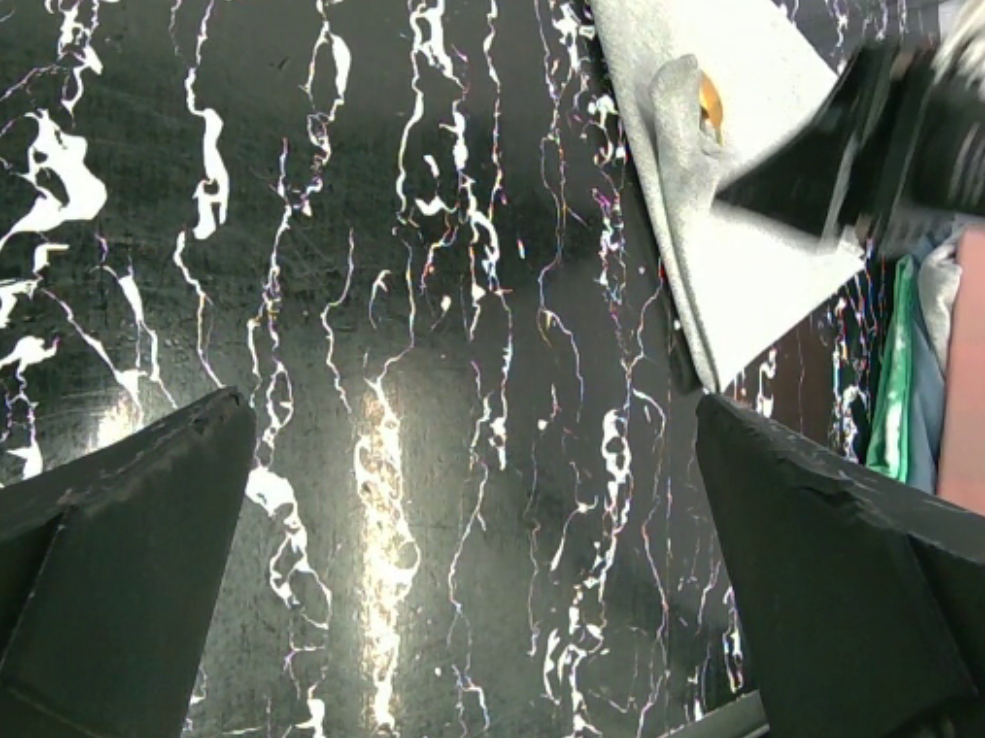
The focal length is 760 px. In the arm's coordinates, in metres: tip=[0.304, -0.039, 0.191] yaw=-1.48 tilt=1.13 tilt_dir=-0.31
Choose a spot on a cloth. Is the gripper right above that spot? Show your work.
Cloth: at (677, 8)
Where the gripper would land: (173, 398)
Error right in the image ≈ 0.316 m
Error up in the image ≈ 0.268 m
Image right, in the arm's axes = (cos(yaw), sin(yaw)) = (cos(-1.48), sin(-1.48)) = (0.091, -0.996)
Image up, in the arm's axes = (-sin(yaw), cos(yaw)) = (0.996, 0.091)
Move = error right · image right + error up · image up = 0.316 · (0.091, -0.996) + 0.268 · (0.996, 0.091) = (0.296, -0.290) m
New position = tip + move = (0.304, -0.039) + (0.296, -0.290) = (0.600, -0.329) m
Length of the move = √(0.296² + (-0.290)²) = 0.414 m
Lined up (within 0.02 m)? 0.414 ≥ 0.02, so no
